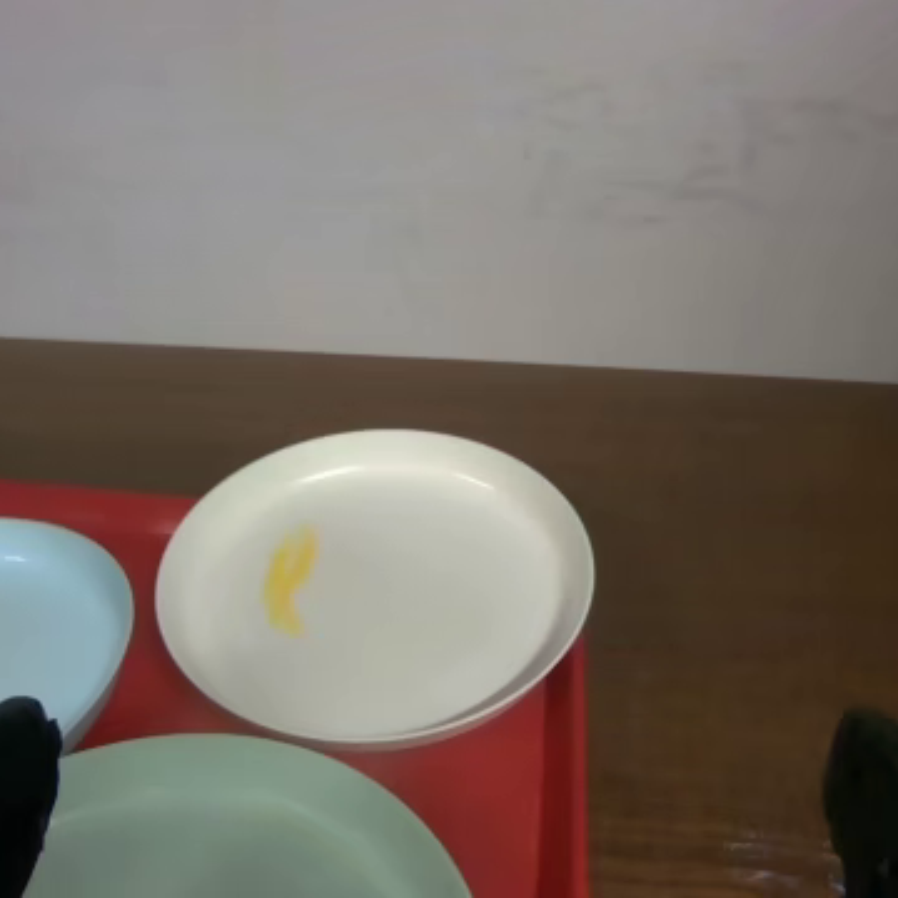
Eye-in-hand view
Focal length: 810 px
- L/R of the red tray at pixel (490, 784) w.r.t. gripper: right
- gripper advance needed to reach the pale green plate at pixel (198, 814): 12 centimetres
- the pale green plate at pixel (198, 814) up/down offset (gripper frame): down 15 centimetres
